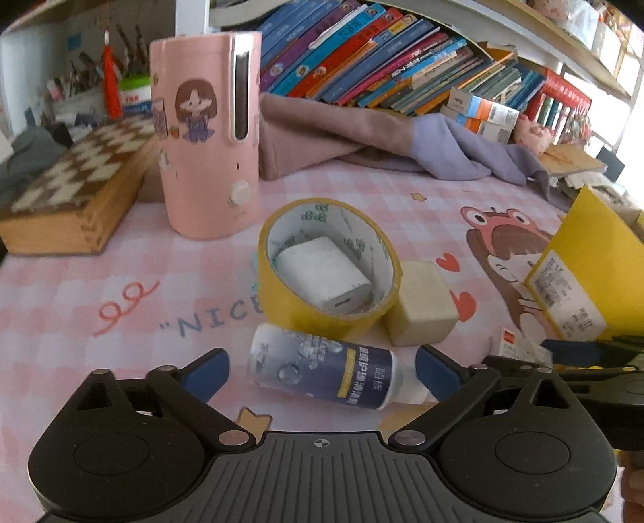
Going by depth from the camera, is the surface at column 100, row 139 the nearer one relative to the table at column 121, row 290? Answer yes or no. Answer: no
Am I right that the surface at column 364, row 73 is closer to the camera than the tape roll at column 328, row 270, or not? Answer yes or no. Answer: no
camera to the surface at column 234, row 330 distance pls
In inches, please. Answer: 7 in
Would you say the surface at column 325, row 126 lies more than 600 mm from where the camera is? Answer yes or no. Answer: no
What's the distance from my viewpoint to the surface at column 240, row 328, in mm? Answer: 186 mm
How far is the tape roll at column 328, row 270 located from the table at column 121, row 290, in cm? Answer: 16 cm
